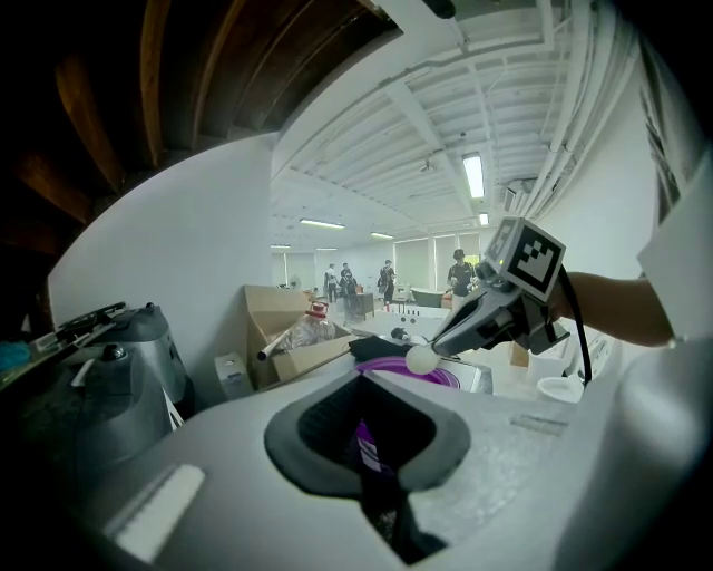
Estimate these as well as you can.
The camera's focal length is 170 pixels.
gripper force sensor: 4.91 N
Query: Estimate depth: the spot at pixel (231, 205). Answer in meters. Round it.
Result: 1.0
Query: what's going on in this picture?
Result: a fisheye view of a big white room shows someone's arm with a marker-covered gripper near a round white object, with boxes and clutter around and a few people in the background.
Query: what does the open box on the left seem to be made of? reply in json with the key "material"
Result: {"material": "cardboard"}
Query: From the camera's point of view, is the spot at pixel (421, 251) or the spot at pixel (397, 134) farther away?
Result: spot at pixel (421, 251)
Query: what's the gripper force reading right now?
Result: the gripper force sensor reads 4.91 N.
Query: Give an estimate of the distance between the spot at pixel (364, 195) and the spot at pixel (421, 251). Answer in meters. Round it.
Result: 2.1
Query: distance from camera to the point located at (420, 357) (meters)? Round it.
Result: 0.2
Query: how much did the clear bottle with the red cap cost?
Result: can't tell from a photo
